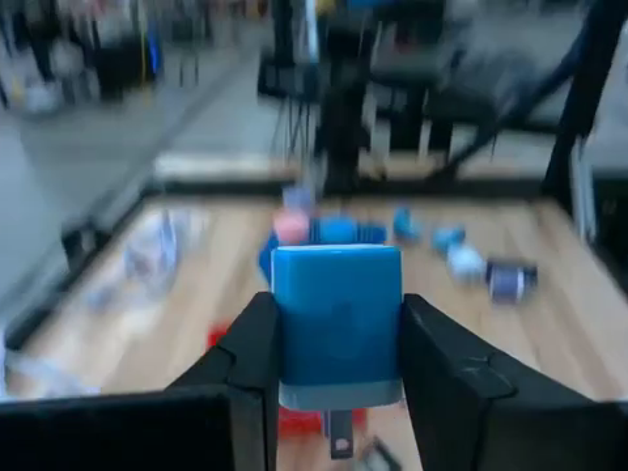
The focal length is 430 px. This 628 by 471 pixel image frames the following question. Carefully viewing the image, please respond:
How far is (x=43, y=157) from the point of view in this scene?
307.9cm

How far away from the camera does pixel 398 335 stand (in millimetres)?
96

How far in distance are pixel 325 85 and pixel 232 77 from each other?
14.268ft

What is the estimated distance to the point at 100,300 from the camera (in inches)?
21.69

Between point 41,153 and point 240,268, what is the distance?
3.236 metres

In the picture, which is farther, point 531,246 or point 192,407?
point 531,246

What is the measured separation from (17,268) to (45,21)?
262.3cm

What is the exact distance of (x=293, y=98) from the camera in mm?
513

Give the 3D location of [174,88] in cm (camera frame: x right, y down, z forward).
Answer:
(-140.9, -148.7, 427.7)

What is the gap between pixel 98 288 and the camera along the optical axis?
22.35 inches

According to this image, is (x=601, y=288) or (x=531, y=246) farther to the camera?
(x=531, y=246)

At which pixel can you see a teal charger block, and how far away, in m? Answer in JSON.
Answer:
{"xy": [336, 321], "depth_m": 0.095}

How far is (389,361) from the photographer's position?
9.6 cm

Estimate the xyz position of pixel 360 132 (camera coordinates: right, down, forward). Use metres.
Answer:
(0.074, -0.165, 0.683)

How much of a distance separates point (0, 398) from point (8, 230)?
242.9cm

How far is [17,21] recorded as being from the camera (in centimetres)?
344.4

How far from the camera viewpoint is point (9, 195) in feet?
8.629

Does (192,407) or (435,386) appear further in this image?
(435,386)
